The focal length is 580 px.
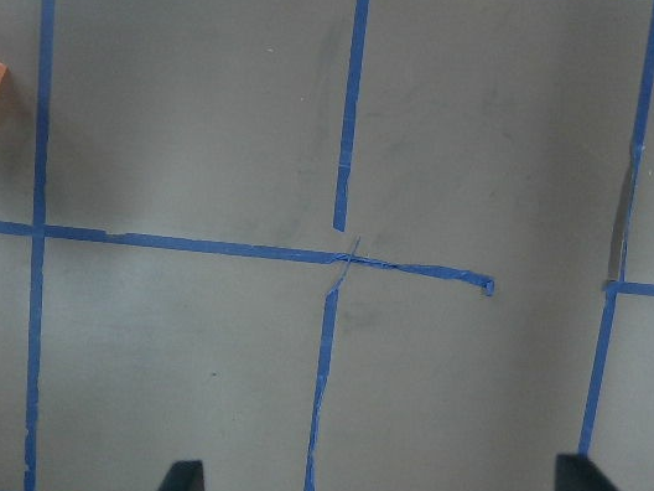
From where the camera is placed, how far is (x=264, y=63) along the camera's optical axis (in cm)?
45.9

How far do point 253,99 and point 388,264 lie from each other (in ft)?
0.567

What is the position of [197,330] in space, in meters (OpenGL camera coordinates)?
(-0.109, -0.072, -0.485)

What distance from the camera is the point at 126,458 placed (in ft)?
1.633

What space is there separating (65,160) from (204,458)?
0.907 feet

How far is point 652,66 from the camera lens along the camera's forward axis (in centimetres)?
46.4

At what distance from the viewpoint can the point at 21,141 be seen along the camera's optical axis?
46.4 centimetres

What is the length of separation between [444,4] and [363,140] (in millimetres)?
122

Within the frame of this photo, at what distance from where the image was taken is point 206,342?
486 mm

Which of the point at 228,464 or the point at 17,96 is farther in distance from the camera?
the point at 228,464

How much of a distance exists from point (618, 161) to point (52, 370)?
1.655 feet

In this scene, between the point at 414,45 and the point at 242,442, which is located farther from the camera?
the point at 242,442

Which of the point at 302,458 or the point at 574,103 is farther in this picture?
the point at 302,458

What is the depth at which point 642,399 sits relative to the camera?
19.63 inches

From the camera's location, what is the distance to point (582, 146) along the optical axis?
471 mm

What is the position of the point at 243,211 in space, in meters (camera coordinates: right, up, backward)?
(-0.068, 0.028, -0.473)

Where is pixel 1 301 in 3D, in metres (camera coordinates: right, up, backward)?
(-0.271, -0.047, -0.479)

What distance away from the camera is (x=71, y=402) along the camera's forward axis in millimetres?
491

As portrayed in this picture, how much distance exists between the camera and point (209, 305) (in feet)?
1.583

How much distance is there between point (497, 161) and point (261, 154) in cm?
19.2

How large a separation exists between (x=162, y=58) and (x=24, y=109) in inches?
4.64
